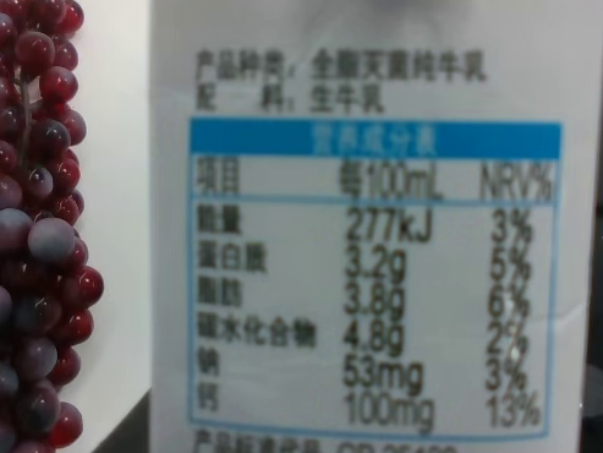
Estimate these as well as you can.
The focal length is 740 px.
Measure the straight-line distance from the surface at [204, 289] to the surface at [181, 45]. Roughly is fine. Use a full sentence. Answer: The vector from the surface at [204, 289] to the surface at [181, 45] has a length of 22 mm.
Measure the straight-line distance from the surface at [296, 347] to the surface at [263, 178]. Roughly is fine. Use a full sentence. Answer: The vector from the surface at [296, 347] to the surface at [263, 178] has a length of 16 mm.
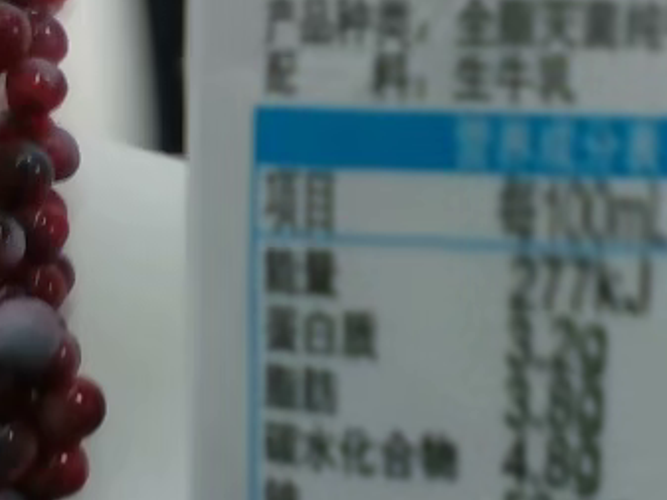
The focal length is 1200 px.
Measure the straight-line distance from the surface at [24, 87] to the surface at [578, 483]. Roughly is fine. Use a full sentence. Answer: The vector from the surface at [24, 87] to the surface at [578, 483] has a length of 344 mm.
Measure the straight-line distance from the surface at [541, 178] to the surface at [626, 222]. Roughly is fine. Use a full sentence. Answer: The vector from the surface at [541, 178] to the surface at [626, 222] has a length of 6 mm.
